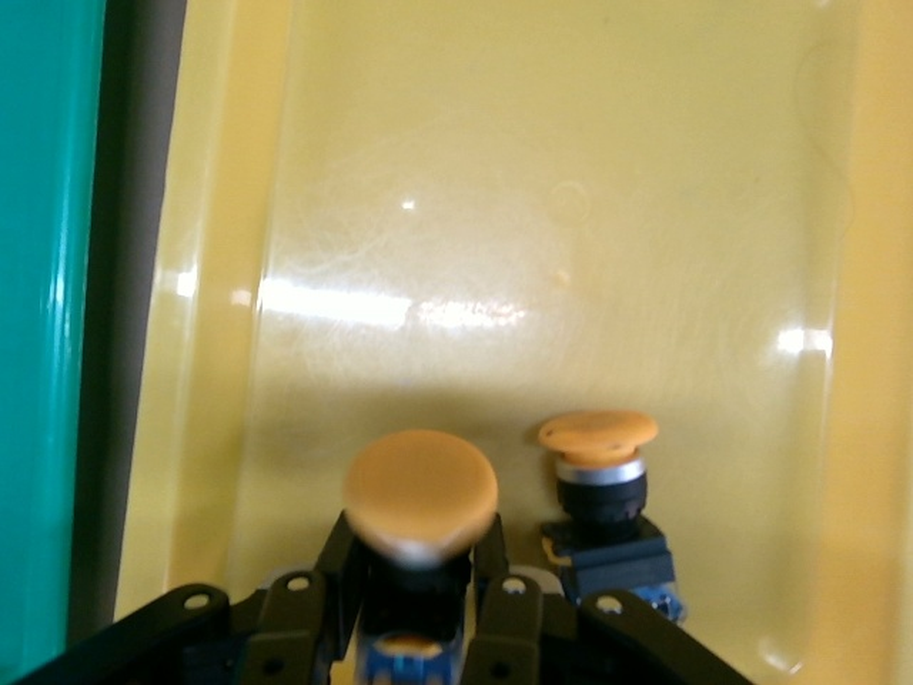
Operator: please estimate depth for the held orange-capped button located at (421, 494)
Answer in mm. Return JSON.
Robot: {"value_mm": 136}
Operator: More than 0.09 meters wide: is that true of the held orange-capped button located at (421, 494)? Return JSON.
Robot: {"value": false}
